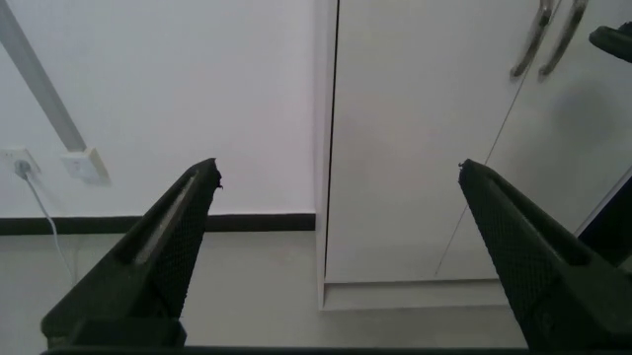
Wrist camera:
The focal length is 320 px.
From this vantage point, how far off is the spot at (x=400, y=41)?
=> around 13.4 inches
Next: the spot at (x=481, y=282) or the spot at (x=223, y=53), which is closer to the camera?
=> the spot at (x=223, y=53)
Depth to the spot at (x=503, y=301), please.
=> around 30.6 inches
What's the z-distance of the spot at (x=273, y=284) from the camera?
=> around 30.9 inches
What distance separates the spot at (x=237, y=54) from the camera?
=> around 23.4 inches
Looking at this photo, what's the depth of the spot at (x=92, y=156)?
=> around 27.5 inches
